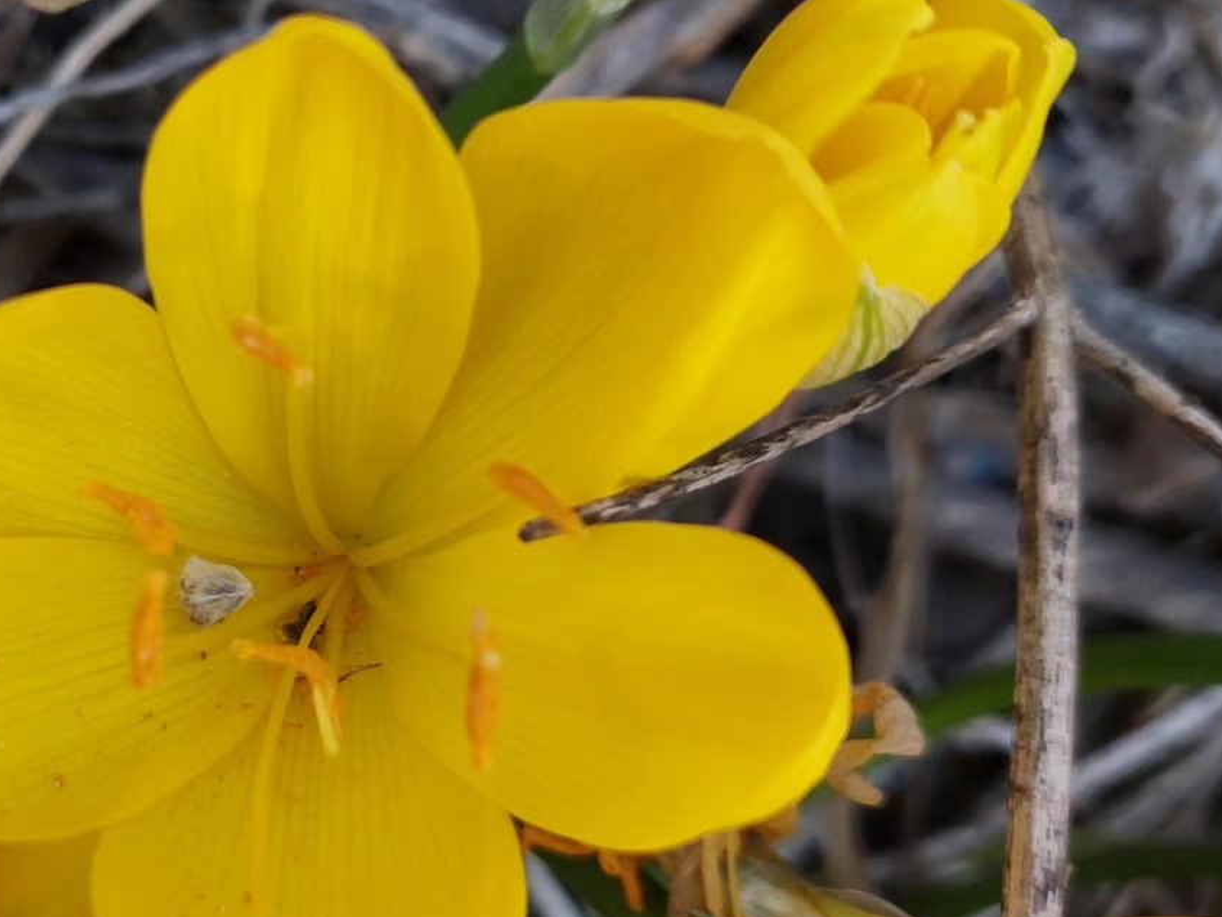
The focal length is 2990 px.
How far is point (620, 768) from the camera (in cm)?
16.4
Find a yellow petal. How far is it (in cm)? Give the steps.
Pixel: (310, 260)
Endpoints: (288, 22), (339, 535)
Size in pixels = √((339 - 288)² + (535 - 22)²) = 516 px
Real size ≈ 2.9 cm
Distance from the camera = focal length · real size / size in pixels = 2990 · 2.9 / 516 = 16.8 cm
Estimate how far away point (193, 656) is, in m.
0.180
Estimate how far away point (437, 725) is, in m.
0.172
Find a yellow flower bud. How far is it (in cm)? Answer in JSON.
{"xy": [908, 134], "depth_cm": 16.0}
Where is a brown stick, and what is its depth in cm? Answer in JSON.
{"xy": [1035, 780], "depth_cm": 17.5}
